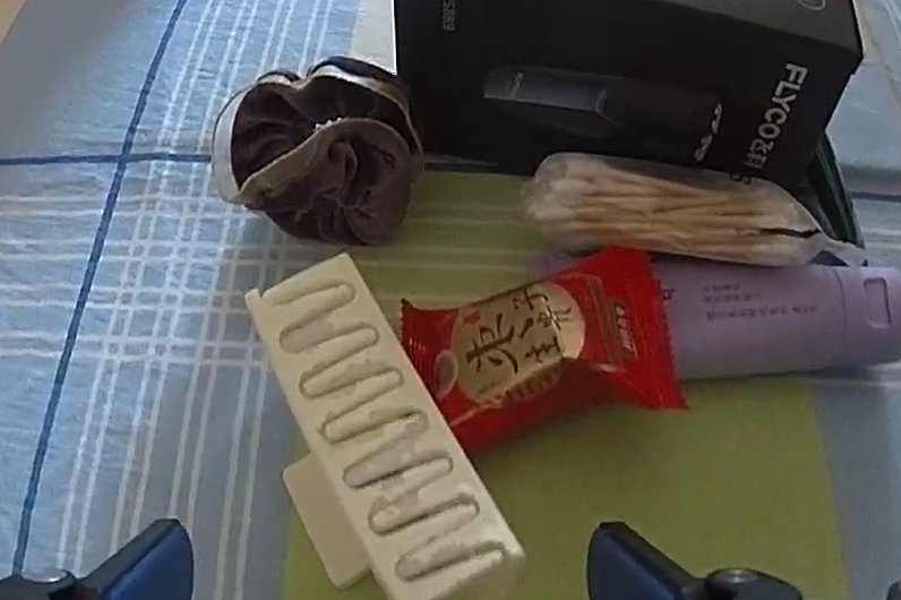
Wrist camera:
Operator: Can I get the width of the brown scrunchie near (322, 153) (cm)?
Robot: 6.2 cm
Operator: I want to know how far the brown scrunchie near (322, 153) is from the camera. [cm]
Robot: 21.4 cm
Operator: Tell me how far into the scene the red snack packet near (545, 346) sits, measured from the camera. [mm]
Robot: 201 mm
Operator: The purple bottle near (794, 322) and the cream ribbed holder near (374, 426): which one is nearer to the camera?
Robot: the cream ribbed holder
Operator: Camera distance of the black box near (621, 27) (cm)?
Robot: 20.5 cm
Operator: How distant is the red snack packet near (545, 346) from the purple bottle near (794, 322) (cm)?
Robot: 7.4 cm
